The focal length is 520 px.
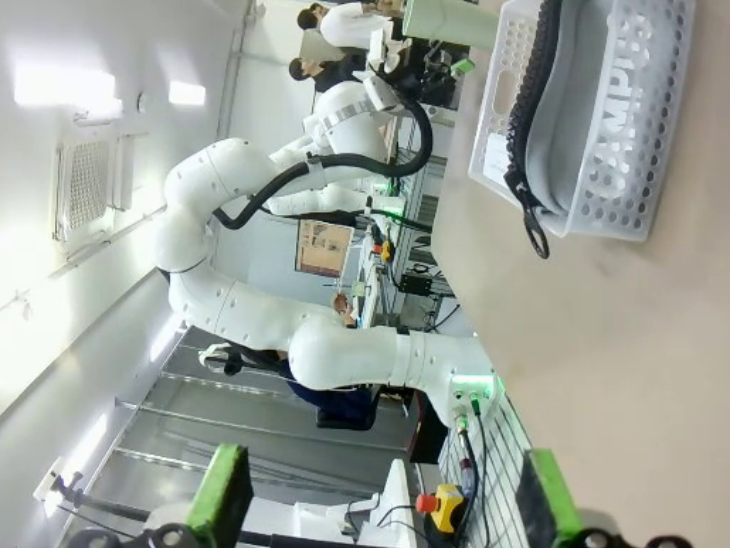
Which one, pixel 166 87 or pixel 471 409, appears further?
pixel 166 87

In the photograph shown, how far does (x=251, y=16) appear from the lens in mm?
4875

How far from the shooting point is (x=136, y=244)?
369.7 cm

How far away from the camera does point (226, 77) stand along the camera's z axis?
16.338 feet

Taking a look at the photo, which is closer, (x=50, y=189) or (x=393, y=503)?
(x=393, y=503)

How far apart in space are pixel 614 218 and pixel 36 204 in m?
2.902

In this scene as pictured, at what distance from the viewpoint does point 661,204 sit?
35.9 centimetres

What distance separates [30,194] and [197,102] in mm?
2397

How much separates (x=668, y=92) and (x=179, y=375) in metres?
4.083

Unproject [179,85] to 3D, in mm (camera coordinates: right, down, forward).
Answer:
(-1570, -1636, 4050)

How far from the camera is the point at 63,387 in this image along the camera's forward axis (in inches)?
111.71

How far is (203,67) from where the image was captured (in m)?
4.457

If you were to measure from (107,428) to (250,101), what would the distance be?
346.1 cm

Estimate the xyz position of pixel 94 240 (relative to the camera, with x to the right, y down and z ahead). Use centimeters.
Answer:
(-178.8, -24.6, 310.7)

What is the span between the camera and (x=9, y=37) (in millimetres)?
1949

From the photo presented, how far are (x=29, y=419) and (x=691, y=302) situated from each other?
317.3 centimetres

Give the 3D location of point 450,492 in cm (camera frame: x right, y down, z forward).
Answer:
(14.7, 36.8, 81.7)

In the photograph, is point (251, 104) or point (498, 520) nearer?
point (498, 520)

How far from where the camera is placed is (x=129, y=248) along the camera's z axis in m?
3.614

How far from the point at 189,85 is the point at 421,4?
406.2 centimetres

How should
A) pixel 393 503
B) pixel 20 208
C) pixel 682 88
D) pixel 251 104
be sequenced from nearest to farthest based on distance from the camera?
1. pixel 682 88
2. pixel 393 503
3. pixel 20 208
4. pixel 251 104

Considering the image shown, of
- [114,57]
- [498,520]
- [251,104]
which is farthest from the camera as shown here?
[251,104]

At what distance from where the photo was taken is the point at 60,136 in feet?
8.441
